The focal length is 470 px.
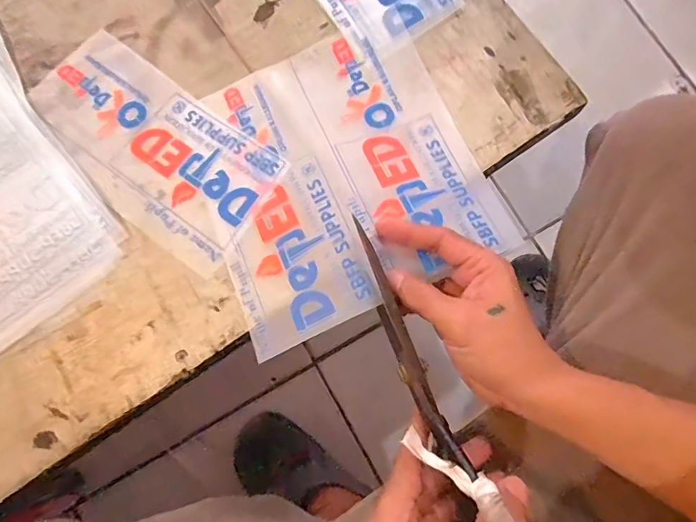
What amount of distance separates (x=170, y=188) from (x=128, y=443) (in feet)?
1.592

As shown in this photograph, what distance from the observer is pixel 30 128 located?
408 millimetres

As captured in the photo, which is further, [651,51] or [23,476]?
[651,51]

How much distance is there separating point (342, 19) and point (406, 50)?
6.2cm

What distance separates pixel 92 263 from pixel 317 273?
0.593ft

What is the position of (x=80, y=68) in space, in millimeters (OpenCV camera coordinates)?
(-234, -169, 425)

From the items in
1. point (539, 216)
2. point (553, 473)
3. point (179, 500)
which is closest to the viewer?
point (553, 473)

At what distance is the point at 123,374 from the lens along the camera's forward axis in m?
0.359

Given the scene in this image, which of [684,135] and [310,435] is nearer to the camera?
[684,135]

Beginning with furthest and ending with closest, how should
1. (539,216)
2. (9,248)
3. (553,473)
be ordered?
(539,216) > (9,248) > (553,473)

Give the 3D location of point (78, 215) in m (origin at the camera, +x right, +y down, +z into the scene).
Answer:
(-0.214, -0.036, 0.385)

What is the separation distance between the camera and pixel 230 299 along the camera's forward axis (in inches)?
14.41

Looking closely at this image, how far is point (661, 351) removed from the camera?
0.326m

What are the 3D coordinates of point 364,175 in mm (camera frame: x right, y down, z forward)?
(13, -67, 368)

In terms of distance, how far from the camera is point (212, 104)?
0.412m

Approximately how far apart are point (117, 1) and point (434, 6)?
28.9 centimetres

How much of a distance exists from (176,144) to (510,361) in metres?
0.316

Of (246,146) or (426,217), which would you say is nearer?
(426,217)

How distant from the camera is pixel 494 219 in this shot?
0.353 meters

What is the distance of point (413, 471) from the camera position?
0.282 meters

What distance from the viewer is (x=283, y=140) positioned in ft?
1.270

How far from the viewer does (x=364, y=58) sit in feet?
1.322

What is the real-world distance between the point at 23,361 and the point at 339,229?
25.9 cm
